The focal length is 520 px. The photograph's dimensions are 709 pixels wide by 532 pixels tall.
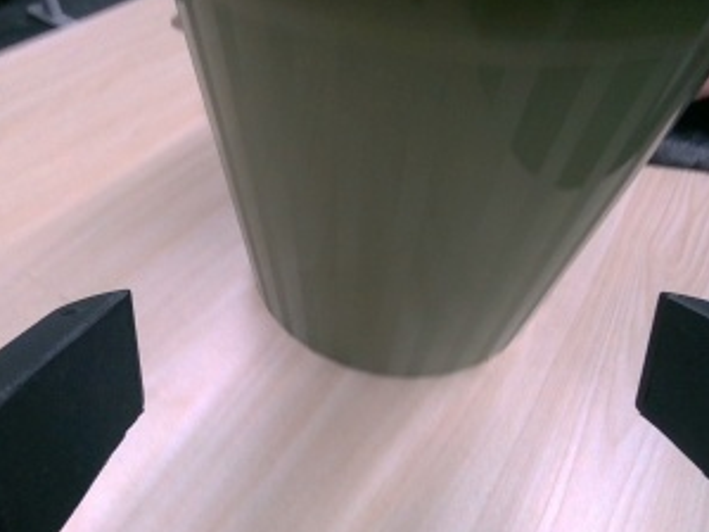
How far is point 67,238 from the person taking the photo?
0.973 ft

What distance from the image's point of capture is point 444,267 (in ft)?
0.571

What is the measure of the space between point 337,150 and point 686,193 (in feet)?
1.021

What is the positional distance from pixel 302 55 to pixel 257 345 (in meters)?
0.164

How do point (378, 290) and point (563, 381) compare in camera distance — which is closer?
point (378, 290)

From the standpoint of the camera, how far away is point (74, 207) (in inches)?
12.34

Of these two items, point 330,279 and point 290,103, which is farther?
point 330,279

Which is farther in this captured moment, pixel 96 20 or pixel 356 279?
pixel 96 20

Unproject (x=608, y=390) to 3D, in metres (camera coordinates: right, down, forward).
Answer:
(0.123, 0.060, 0.249)

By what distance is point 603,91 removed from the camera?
0.123 metres

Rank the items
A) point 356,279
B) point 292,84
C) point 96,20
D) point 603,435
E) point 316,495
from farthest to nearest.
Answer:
point 96,20 > point 603,435 > point 316,495 > point 356,279 > point 292,84

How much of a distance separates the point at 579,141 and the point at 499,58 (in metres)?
0.038

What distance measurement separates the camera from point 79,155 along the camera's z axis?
0.347 m

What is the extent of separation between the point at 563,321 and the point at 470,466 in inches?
3.91

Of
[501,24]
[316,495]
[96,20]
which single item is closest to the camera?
[501,24]

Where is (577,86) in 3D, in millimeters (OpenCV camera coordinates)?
(52, -42, 121)

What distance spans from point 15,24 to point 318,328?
225.8 centimetres

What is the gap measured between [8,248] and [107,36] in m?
0.262

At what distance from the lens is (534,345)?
265 millimetres

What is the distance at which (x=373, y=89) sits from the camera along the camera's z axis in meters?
0.124

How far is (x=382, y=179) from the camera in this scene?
0.480 ft

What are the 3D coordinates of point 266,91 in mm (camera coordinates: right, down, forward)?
(-24, -47, 139)

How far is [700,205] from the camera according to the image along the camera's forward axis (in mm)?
345
